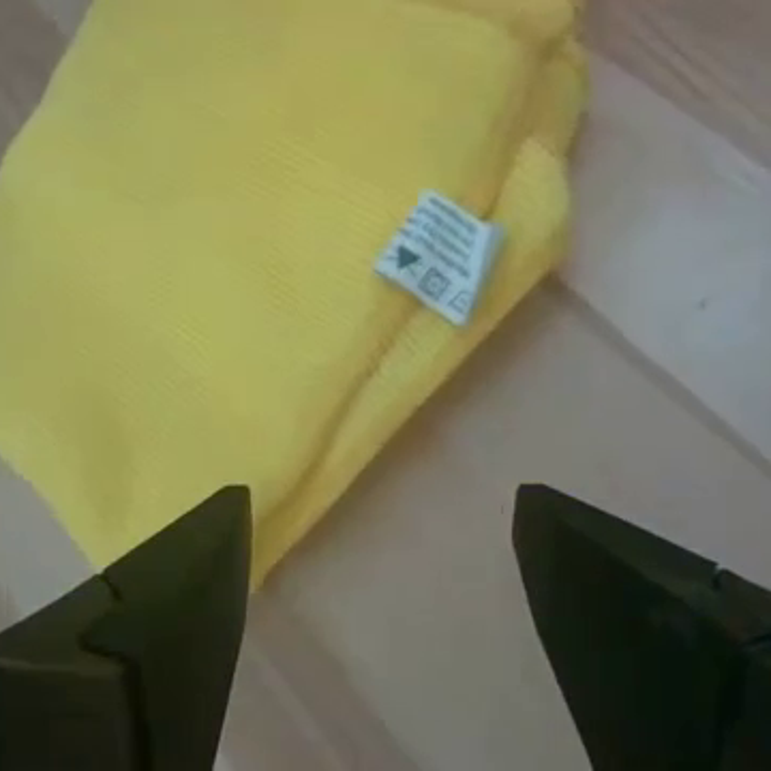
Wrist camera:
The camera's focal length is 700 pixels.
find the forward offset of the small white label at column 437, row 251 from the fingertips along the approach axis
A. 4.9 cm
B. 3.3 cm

A.

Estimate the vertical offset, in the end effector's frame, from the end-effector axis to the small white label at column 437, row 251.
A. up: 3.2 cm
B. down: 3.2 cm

A.

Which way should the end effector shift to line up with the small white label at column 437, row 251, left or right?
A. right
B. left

A.

